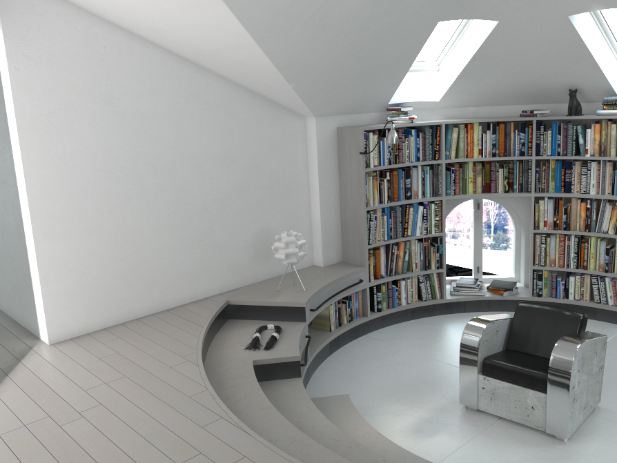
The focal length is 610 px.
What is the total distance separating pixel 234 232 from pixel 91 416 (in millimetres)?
2329

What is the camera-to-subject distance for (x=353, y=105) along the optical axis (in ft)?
19.3

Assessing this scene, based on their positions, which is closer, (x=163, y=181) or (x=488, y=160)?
(x=163, y=181)

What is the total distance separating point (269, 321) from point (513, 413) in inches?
80.9

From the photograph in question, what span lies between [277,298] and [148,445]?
223cm

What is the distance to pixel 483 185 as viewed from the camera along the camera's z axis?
20.8 ft

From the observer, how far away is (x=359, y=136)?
227 inches

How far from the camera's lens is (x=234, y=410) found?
3776mm

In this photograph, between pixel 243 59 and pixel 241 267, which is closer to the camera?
pixel 243 59

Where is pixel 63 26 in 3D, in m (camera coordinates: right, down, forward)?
(-1.71, -1.43, 4.28)

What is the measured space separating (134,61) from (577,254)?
457 centimetres

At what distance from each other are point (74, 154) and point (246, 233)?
1685 millimetres

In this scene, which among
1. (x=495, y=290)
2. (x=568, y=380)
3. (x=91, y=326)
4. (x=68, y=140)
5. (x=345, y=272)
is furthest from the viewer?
(x=495, y=290)

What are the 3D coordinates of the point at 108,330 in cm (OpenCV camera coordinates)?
(-152, 76, 473)

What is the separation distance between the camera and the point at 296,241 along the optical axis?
210 inches

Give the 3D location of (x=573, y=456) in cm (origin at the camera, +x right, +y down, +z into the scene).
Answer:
(173, 147, 398)

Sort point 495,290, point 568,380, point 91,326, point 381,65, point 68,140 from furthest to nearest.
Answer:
point 495,290 > point 381,65 > point 91,326 > point 68,140 > point 568,380

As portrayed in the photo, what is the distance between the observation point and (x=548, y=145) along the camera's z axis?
6053mm

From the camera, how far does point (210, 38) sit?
4.27 m

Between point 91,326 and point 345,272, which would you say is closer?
point 91,326

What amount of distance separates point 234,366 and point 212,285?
3.85 feet

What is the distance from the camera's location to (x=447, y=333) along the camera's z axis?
605 cm

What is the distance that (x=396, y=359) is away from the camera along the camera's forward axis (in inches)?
218
